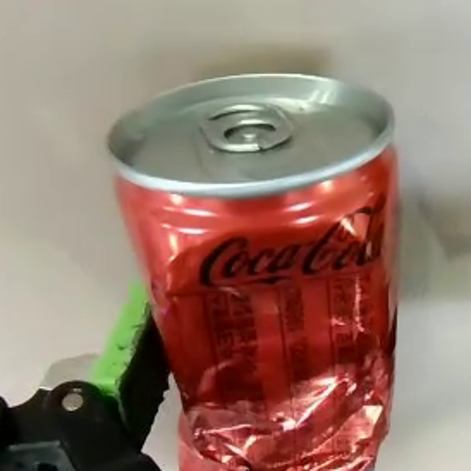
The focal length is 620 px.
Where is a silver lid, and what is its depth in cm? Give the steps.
Location: (238, 136)
Opposite edges: (109, 144), (392, 127)
Span in the image = √((392 − 109)² + (144 − 127)²) = 284 px
Real span ≈ 4.8 cm
Distance from the camera = focal length × real span / span in the image = 620 × 4.8 / 284 = 10.5 cm
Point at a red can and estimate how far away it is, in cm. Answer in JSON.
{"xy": [256, 179], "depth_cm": 9.2}
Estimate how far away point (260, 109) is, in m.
0.115
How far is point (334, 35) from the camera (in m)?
0.134
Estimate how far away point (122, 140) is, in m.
0.103
